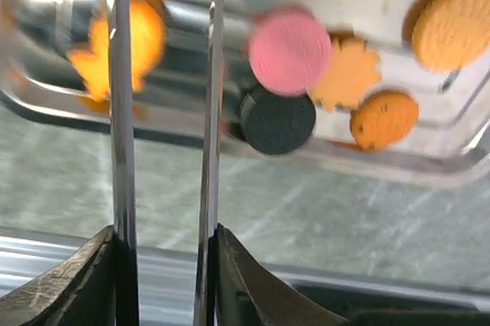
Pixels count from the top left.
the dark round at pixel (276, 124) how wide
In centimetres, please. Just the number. 4.6
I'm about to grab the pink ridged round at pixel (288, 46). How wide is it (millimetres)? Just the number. 44
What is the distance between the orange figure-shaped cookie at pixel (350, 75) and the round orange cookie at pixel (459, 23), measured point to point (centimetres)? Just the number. 6.2
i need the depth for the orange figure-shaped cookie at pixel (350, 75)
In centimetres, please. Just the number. 25.3
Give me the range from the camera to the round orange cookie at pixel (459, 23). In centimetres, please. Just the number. 23.8
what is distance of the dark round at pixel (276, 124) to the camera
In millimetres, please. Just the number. 269
